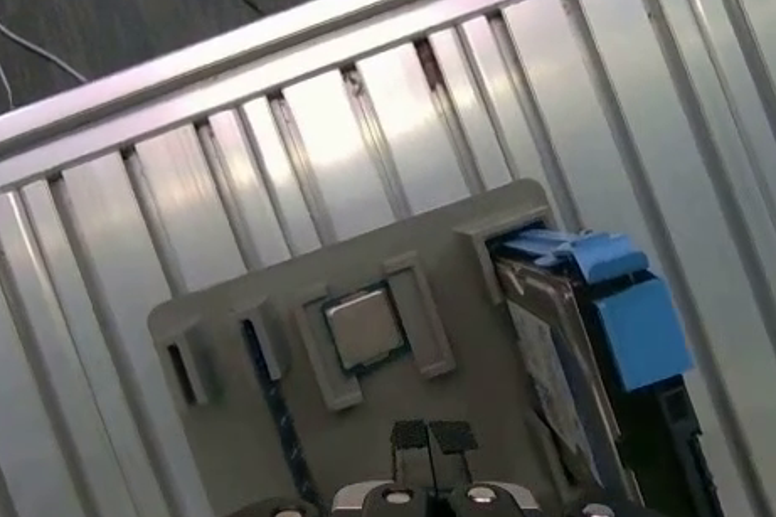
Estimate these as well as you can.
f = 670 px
Q1. What is the direct line distance between the holder located at (239, 307) and the small square chip located at (359, 325) in centimetres? A rough figure will do.
A1. 6 cm

Q2. the small square chip how wide
(Unit: centimetres) A rough figure will do.
A2. 3 cm

Q3. Which of the disk or the holder is the shorter distance from the camera?
A3. the disk

